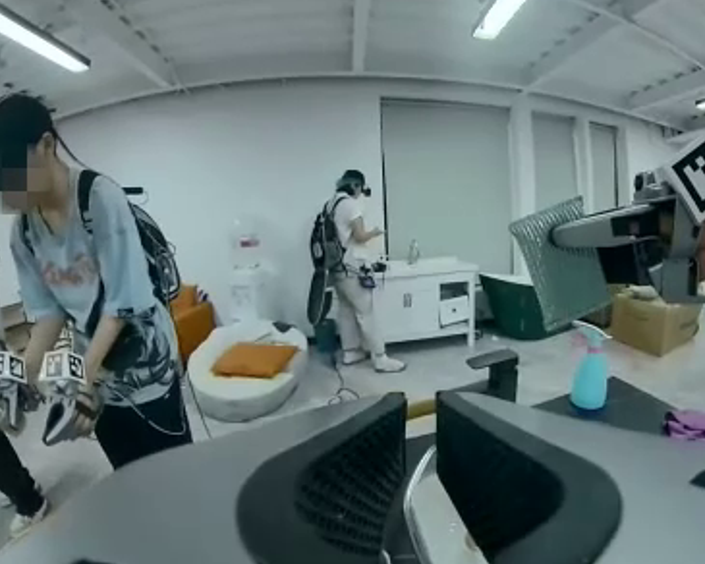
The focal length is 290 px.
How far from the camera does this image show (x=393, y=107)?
2782mm

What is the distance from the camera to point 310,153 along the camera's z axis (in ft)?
9.164

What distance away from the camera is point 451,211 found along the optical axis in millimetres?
2998

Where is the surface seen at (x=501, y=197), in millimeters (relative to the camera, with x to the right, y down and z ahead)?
(1704, -967, 2971)

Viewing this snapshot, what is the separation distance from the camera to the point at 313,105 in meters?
2.696

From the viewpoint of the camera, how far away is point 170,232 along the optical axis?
2914mm

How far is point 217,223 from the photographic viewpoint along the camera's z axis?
9.494 feet

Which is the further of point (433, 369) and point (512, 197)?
point (512, 197)

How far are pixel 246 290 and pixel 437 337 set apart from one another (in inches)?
70.68

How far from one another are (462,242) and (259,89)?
2745 millimetres

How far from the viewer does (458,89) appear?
2.638m

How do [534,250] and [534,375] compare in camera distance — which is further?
[534,375]

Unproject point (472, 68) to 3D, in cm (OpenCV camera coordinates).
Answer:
(117.0, -223.7, 237.2)

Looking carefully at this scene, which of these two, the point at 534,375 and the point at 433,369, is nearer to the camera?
the point at 534,375

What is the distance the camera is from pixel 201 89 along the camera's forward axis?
2.634m

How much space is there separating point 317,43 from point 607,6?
2511 millimetres

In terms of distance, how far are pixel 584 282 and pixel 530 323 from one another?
276.7 centimetres

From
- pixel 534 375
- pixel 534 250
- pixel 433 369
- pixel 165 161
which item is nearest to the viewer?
pixel 534 250

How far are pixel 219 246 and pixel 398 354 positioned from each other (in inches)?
81.71

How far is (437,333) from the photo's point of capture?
2.645 m

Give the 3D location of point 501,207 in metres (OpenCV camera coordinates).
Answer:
(1.707, -0.854, 2.992)

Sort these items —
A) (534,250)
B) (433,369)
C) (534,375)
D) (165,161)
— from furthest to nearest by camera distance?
(165,161)
(433,369)
(534,375)
(534,250)

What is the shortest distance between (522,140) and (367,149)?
1.812m
